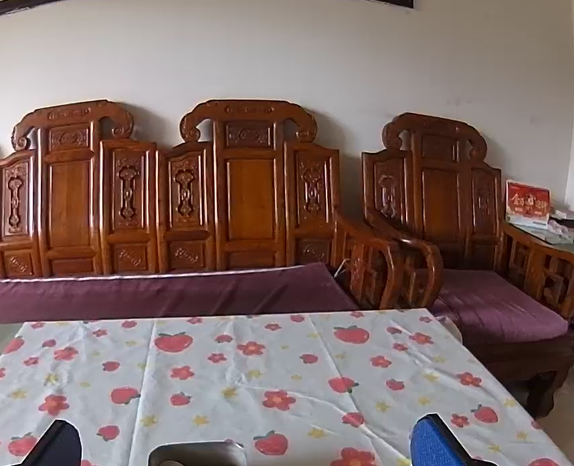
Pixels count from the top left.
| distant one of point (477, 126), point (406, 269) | Point (477, 126) |
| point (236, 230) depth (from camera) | 156 cm |
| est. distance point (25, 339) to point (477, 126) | 192 cm |
